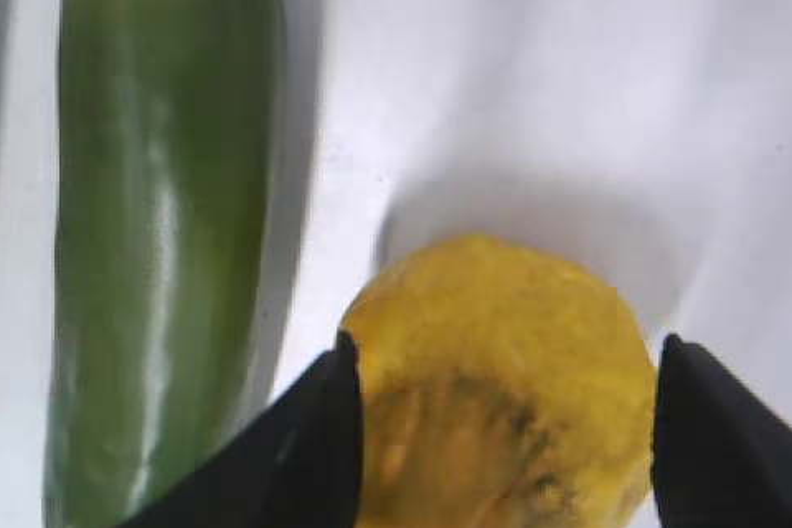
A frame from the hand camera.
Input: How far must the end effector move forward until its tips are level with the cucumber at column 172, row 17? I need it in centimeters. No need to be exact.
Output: ~4 centimeters
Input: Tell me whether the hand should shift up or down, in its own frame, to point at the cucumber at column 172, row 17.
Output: Up
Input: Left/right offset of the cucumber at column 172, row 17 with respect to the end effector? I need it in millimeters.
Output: Left by 56 millimeters
